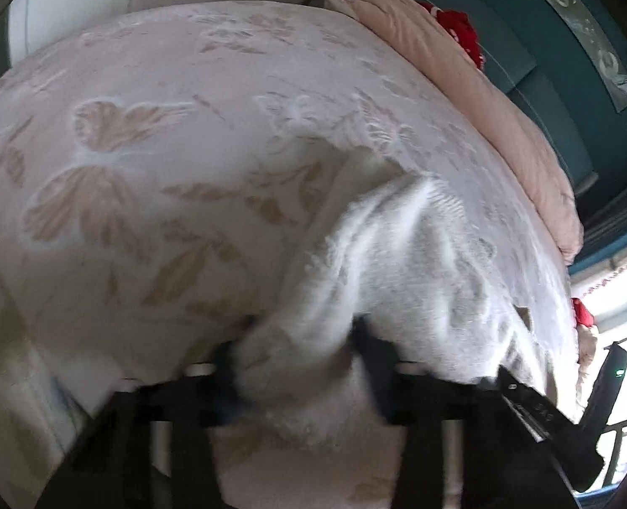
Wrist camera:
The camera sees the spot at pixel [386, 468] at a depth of 11.5 cm.
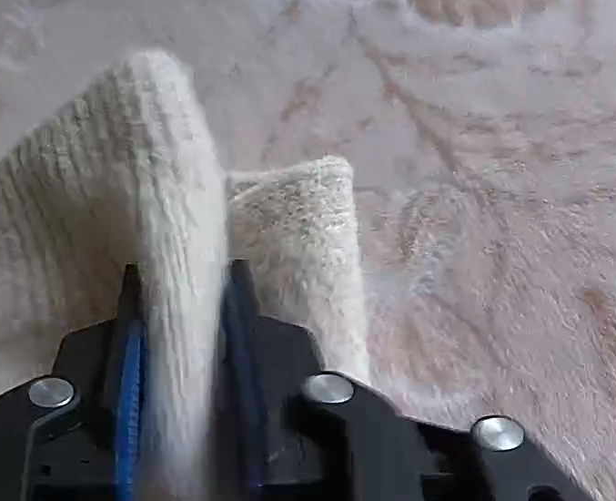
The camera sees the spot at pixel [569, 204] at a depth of 15.7 cm.
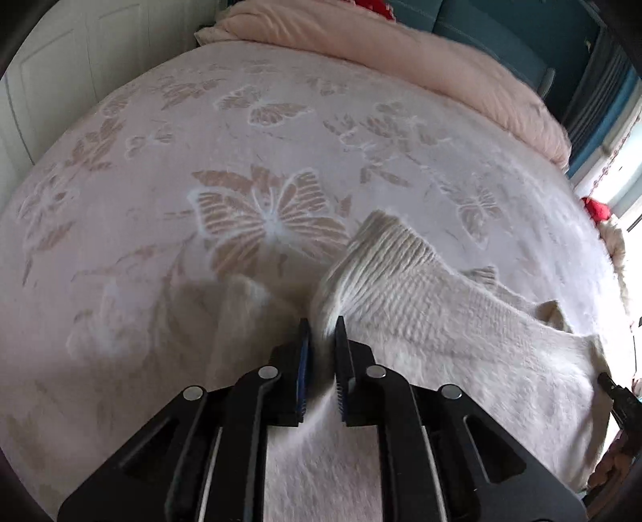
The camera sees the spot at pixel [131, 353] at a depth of 10.5 cm.
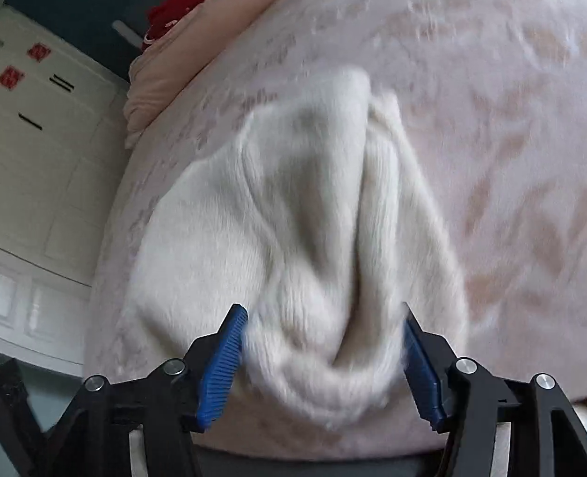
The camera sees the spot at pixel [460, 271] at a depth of 13.7 cm.
